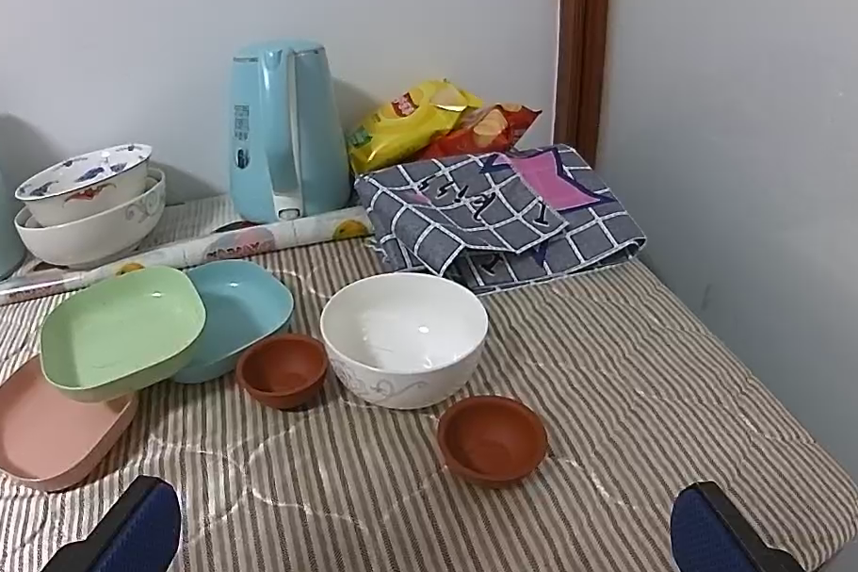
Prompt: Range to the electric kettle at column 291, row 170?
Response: 57.7 cm

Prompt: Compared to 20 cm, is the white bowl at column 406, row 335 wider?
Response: no

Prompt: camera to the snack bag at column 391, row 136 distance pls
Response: 69.4 cm

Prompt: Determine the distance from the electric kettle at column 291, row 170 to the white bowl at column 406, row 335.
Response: 23.5 cm

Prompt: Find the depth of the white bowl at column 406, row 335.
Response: 46.9 cm

